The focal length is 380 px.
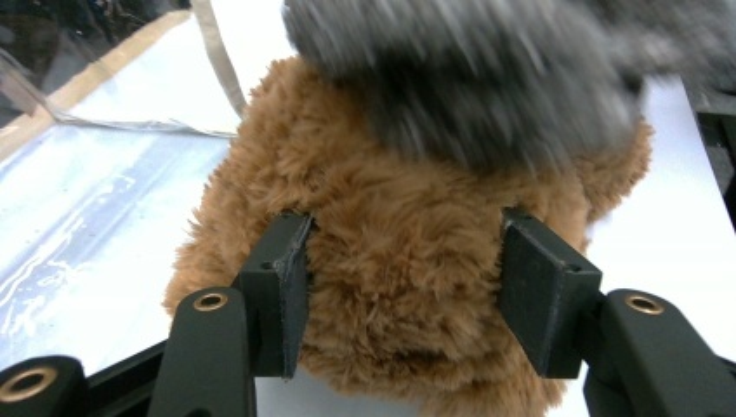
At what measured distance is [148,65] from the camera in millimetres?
375

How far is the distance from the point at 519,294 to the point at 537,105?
1.63 inches

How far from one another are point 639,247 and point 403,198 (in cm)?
17.6

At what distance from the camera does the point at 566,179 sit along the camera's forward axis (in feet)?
0.32

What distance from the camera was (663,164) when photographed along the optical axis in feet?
0.77

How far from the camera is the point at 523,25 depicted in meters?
0.07

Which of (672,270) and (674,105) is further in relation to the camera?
(674,105)

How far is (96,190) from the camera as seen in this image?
0.27 meters

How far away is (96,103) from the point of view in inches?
13.30

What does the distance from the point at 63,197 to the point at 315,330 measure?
267mm

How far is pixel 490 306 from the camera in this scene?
9.2 cm

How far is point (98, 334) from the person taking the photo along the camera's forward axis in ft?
0.65

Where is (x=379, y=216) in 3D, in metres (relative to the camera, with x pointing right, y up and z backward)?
(0.003, -0.002, -0.091)

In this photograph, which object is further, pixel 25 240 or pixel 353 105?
pixel 25 240

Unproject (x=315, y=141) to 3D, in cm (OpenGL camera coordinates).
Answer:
(-1.4, 1.7, -9.7)

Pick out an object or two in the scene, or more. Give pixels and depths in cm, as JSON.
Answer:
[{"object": "grey garment", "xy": [485, 79], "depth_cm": 8.1}, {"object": "brown fur", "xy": [391, 252], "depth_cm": 9.8}]

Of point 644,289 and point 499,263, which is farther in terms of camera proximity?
point 644,289

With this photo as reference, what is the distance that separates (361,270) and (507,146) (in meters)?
0.04
